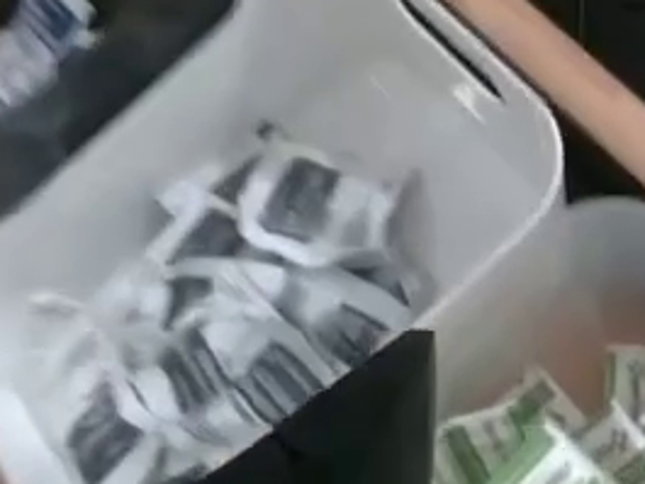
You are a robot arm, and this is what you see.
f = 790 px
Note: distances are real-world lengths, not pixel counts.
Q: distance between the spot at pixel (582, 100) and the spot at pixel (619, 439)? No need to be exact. Approx. 12 cm.
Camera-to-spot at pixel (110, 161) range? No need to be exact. Approx. 29 cm.
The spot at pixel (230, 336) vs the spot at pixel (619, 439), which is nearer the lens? The spot at pixel (619, 439).
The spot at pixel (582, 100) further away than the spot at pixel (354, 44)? No.
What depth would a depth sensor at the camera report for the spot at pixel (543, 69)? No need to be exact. Approx. 27 cm.
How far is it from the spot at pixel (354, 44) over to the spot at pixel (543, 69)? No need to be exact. Approx. 7 cm.
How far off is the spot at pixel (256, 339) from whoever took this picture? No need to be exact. Approx. 26 cm.
